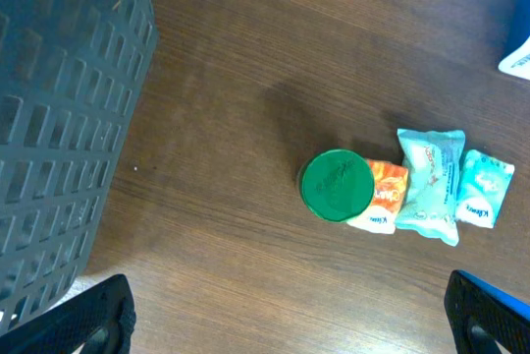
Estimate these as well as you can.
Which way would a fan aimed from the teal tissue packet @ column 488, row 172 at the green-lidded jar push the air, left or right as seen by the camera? Left.
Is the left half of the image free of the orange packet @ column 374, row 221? Yes.
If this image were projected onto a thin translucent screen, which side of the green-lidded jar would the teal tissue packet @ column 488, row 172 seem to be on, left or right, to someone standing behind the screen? Left.
